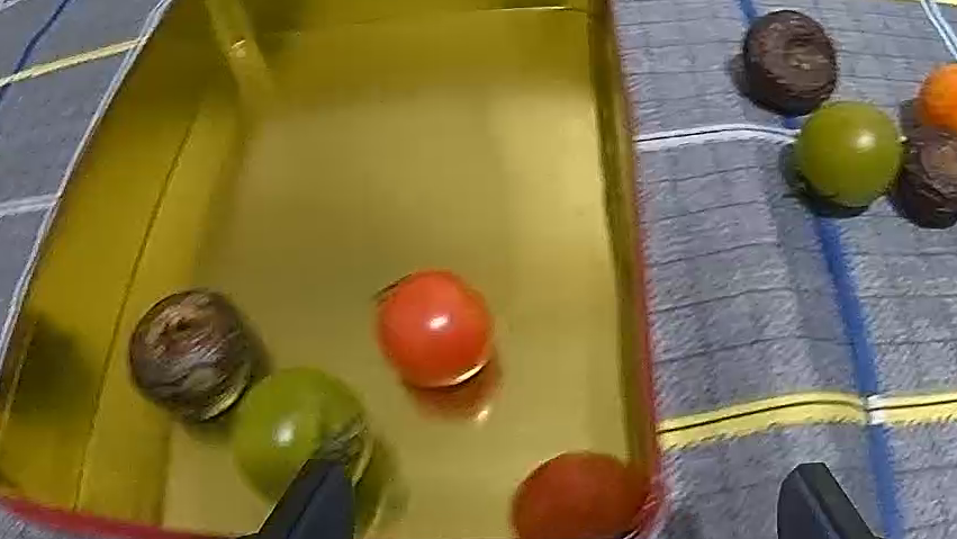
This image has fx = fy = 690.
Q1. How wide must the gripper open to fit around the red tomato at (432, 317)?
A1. 3.0 centimeters

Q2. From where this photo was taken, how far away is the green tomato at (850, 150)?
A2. 20.4 centimeters

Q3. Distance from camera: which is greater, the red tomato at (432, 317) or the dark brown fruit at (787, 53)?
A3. the dark brown fruit

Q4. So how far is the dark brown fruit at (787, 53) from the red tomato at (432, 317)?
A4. 16.4 centimeters

